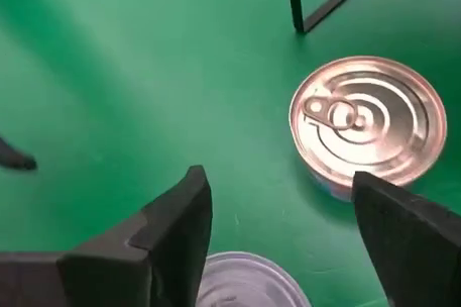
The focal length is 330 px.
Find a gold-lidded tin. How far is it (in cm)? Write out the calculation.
Position in the image: (368, 124)
Edge pixels: (295, 144), (442, 103)
Apparent size = √((442 − 295)² + (144 − 103)²) = 153 px
Actual size ≈ 8.3 cm
Distance = focal length × actual size / apparent size = 330 × 8.3 / 153 = 17.9 cm
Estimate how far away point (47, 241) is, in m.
0.236
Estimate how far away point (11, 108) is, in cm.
31.0
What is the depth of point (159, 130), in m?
0.265
